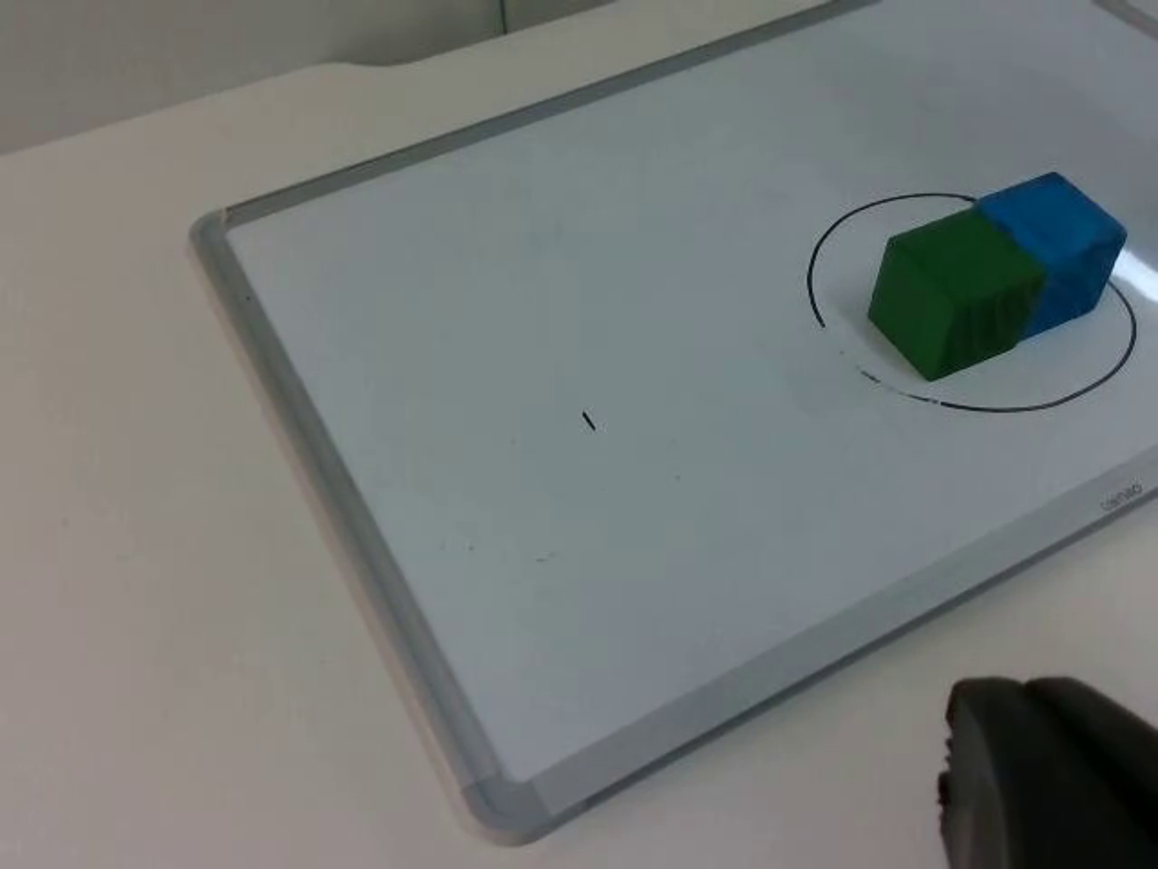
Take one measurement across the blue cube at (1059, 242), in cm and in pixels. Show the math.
Actual span ≈ 6.7 cm
Edges: (1037, 179), (1085, 312)
Span in pixels = √((1085 − 1037)² + (312 − 179)²) = 141 px
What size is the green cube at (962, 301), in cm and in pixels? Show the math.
Actual span ≈ 7.6 cm
Edges: (897, 236), (1009, 348)
Span in pixels = √((1009 − 897)² + (348 − 236)²) = 158 px
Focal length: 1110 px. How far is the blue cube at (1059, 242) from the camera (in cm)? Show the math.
Depth = focal length × actual span / span in pixels = 1110 × 6.7 / 141 = 52.7 cm
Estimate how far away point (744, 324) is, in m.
0.545
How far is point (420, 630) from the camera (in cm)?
44.1
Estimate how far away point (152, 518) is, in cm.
48.5
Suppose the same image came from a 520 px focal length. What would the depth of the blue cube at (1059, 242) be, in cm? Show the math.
Depth = focal length × actual span / span in pixels = 520 × 6.7 / 141 = 24.7 cm
